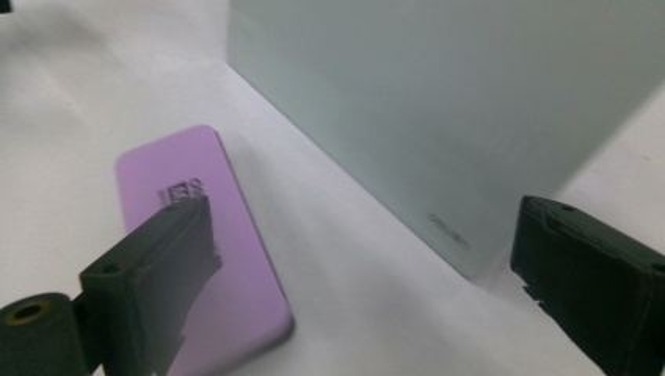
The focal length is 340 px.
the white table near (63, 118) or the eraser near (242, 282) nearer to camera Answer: the eraser
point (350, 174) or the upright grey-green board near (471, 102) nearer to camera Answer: the upright grey-green board near (471, 102)
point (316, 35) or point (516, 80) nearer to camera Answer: point (516, 80)
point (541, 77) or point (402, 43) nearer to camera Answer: point (541, 77)
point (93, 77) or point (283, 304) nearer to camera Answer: point (283, 304)
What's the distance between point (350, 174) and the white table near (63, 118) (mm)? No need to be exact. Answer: 193 mm
